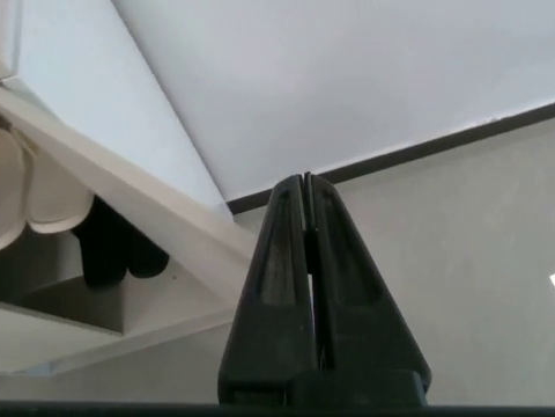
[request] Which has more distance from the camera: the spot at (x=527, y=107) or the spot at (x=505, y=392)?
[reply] spot at (x=527, y=107)
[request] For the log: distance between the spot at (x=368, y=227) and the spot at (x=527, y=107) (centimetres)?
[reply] 60.0
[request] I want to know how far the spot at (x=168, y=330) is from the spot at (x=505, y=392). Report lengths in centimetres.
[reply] 87.3
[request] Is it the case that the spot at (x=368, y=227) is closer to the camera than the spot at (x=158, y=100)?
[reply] Nope.
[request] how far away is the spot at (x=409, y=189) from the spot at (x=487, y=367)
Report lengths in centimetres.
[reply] 51.1
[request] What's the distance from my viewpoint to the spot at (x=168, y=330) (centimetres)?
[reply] 104.8
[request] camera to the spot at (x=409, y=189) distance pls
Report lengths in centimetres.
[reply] 113.5
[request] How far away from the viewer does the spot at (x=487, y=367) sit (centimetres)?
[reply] 93.5
